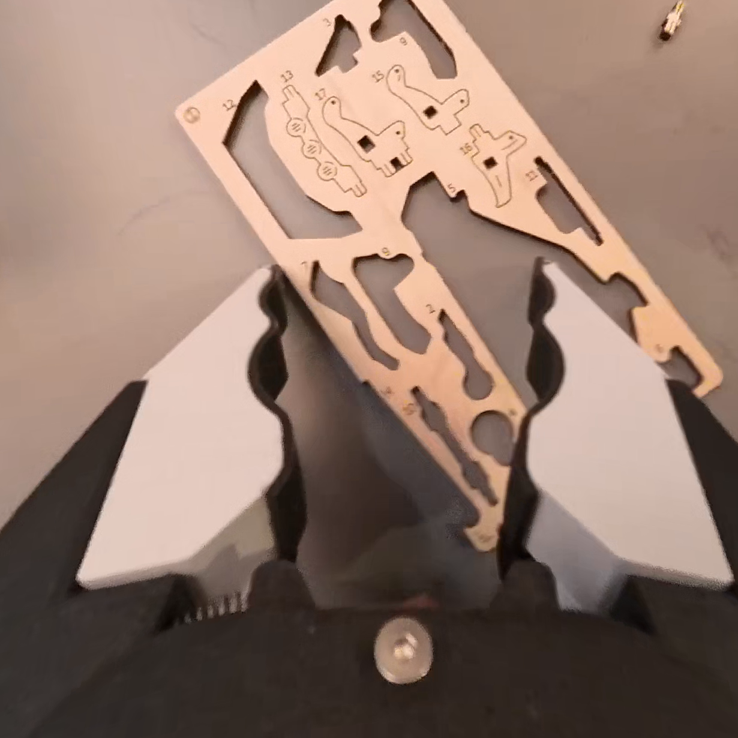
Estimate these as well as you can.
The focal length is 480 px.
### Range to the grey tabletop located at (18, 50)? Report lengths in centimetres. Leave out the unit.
15.7

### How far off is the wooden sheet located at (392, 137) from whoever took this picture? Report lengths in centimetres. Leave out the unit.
14.7

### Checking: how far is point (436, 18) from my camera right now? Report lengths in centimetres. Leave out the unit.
14.3

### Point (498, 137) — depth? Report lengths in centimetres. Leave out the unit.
14.4

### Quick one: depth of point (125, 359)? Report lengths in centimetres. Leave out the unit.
16.0

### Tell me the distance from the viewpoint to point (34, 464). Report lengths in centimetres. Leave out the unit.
16.4

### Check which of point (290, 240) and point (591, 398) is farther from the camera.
point (290, 240)

